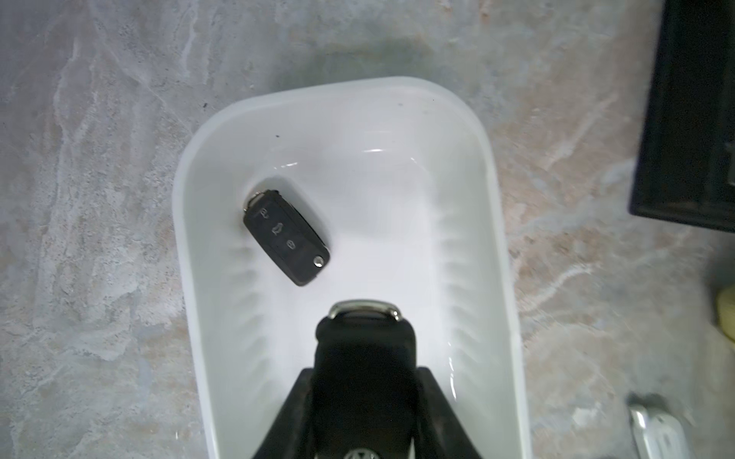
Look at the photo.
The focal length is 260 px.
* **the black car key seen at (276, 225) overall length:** 7.0 cm
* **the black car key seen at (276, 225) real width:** 3.5 cm
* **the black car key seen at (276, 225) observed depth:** 18.2 cm
